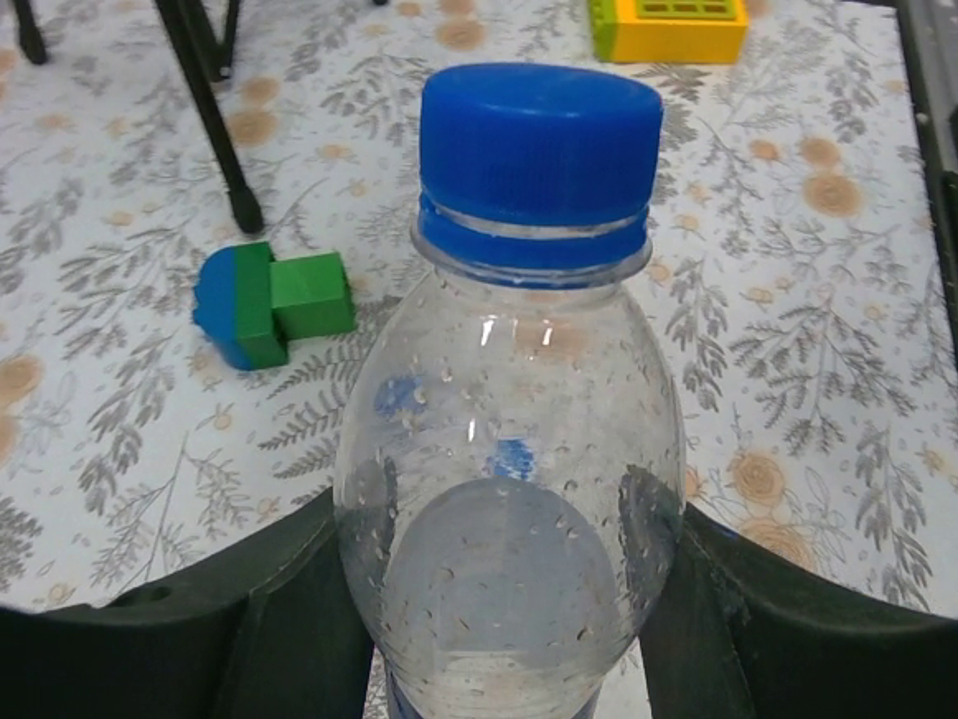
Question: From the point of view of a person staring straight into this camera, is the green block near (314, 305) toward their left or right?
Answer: right

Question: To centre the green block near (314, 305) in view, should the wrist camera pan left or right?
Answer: left

